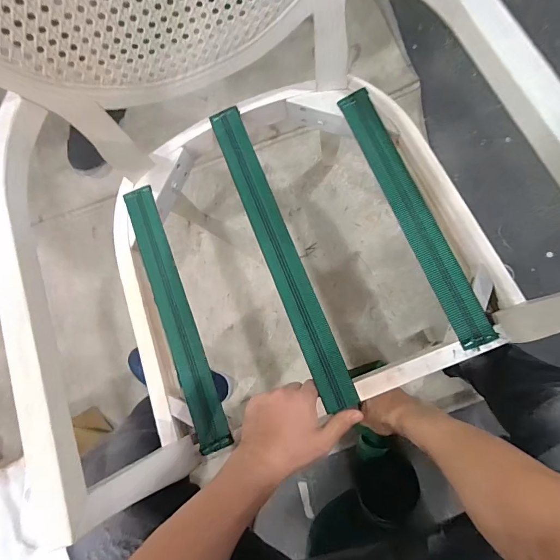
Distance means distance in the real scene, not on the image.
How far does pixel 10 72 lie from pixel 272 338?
0.717m

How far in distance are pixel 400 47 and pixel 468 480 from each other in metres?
1.027

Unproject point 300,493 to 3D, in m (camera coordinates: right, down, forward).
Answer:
(0.048, 0.505, 0.851)

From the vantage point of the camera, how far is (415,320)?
89.1 cm

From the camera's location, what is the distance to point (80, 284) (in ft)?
3.352

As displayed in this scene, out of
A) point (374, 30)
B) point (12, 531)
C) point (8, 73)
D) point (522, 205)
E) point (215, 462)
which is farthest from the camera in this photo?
point (374, 30)

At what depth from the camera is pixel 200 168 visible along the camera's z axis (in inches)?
39.20

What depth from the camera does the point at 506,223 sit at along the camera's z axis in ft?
2.926

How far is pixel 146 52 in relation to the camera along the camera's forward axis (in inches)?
16.43

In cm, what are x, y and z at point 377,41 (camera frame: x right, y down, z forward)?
(26.6, -65.1, 98.3)

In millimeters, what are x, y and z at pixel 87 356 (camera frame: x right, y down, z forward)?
(-528, 210, 989)

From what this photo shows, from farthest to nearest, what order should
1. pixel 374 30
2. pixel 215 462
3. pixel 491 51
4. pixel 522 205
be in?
1. pixel 374 30
2. pixel 522 205
3. pixel 215 462
4. pixel 491 51

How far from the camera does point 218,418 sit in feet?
1.603

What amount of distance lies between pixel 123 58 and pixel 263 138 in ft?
1.994

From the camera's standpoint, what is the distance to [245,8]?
41.1 cm

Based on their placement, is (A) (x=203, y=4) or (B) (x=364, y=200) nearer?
(A) (x=203, y=4)

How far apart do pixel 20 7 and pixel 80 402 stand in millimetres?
892

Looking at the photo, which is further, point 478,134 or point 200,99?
point 200,99

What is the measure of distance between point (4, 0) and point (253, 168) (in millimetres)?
312

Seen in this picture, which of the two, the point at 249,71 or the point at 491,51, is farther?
the point at 249,71

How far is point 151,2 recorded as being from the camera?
37.5 centimetres

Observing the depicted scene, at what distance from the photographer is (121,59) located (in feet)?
1.351

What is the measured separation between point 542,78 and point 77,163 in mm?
1080
